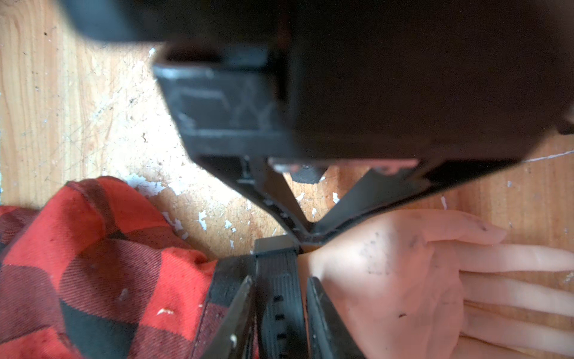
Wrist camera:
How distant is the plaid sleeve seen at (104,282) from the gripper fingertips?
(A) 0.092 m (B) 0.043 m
A

